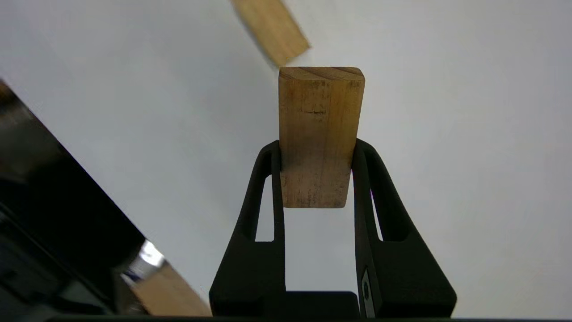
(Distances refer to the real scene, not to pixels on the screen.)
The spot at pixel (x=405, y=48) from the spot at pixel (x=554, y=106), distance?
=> 7.0 inches
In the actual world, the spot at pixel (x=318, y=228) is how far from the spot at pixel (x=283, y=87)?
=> 9.6 inches
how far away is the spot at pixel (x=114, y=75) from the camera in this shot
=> 10.7 inches
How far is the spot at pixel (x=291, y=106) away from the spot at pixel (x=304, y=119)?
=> 0.3 inches
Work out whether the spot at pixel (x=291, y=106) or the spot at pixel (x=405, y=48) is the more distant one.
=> the spot at pixel (x=405, y=48)
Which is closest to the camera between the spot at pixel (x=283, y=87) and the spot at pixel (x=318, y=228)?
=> the spot at pixel (x=283, y=87)
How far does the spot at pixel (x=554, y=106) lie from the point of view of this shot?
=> 12.0 inches
